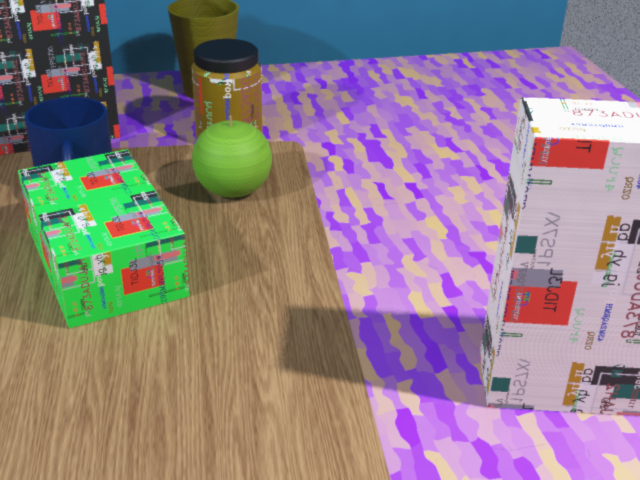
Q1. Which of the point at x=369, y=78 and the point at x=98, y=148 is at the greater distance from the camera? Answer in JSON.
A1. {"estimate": "point at x=369, y=78"}

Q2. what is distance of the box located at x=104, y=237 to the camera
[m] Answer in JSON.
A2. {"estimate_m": 0.699}

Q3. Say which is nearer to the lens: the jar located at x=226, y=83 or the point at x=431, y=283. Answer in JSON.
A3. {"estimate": "point at x=431, y=283"}

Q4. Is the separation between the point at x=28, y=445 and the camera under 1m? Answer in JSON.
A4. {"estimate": true}

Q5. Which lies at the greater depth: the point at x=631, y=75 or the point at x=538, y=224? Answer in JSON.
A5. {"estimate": "point at x=631, y=75"}

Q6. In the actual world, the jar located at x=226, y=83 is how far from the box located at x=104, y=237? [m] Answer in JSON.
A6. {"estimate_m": 0.293}

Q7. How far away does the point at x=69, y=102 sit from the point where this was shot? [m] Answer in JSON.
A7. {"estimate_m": 0.901}

